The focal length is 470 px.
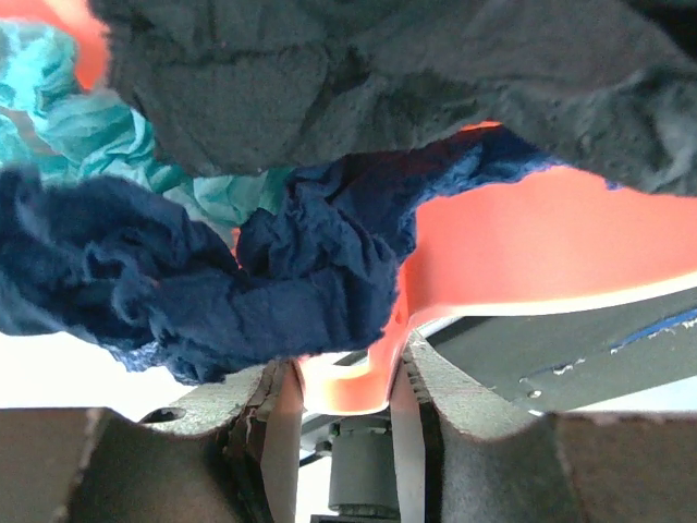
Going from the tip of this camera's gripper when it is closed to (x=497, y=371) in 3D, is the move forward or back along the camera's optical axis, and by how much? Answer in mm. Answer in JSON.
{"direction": "forward", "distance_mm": 125}

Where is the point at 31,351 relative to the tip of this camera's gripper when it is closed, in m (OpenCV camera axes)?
(-0.210, 0.035, 0.164)

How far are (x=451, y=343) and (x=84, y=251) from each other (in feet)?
0.69

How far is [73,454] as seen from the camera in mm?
33

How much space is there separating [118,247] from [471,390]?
2.57 inches

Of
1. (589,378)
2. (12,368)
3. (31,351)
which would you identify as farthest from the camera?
(12,368)

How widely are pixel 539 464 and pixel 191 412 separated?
5.7 cm

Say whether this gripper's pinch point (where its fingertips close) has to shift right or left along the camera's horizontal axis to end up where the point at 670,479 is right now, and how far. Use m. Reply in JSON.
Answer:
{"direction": "right", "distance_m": 0.020}

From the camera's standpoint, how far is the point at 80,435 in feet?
0.11

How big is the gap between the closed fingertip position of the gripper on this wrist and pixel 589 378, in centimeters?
18.8

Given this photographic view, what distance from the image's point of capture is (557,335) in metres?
0.24

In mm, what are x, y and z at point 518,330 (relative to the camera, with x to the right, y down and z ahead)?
(86, 35, 236)

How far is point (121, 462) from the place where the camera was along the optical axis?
1.32 inches

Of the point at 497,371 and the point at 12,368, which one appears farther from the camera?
the point at 12,368

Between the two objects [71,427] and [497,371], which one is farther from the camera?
[497,371]

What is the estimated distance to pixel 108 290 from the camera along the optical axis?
0.08 meters

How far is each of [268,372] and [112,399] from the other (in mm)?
333

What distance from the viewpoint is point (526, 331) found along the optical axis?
0.23 meters

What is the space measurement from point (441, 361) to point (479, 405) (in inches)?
1.15

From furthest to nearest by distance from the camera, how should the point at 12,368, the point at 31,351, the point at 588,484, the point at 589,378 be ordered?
the point at 12,368 > the point at 31,351 > the point at 589,378 > the point at 588,484

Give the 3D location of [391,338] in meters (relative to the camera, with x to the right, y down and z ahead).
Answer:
(0.011, 0.020, 0.118)

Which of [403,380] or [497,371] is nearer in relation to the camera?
[403,380]

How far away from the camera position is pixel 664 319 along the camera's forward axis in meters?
0.21

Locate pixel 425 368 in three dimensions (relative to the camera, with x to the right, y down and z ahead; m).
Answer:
(0.016, 0.022, 0.097)

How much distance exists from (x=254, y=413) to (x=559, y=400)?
278 mm

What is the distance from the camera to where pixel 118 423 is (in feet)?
0.11

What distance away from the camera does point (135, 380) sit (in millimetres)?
341
